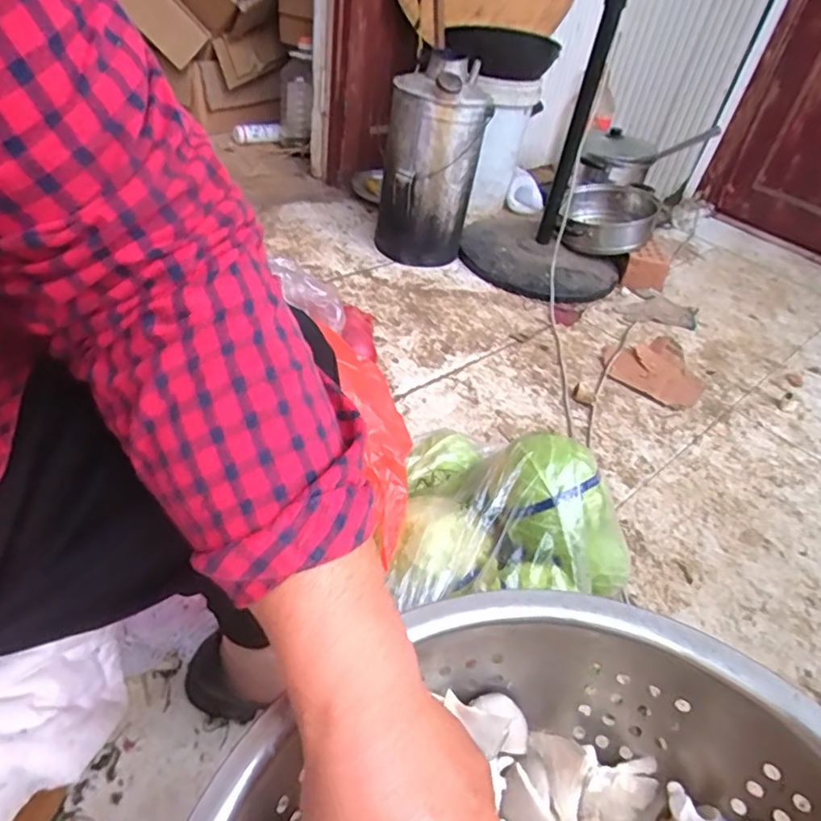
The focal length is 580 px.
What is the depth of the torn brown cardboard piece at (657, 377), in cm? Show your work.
Edges: (603, 347), (700, 396)
Real span ~ 23.0 cm
Span in pixels = sqrt((700 - 603)**2 + (396 - 347)**2) = 109 px
Distance = focal length * real span / span in pixels = 580 * 23.0 / 109 = 122.4 cm
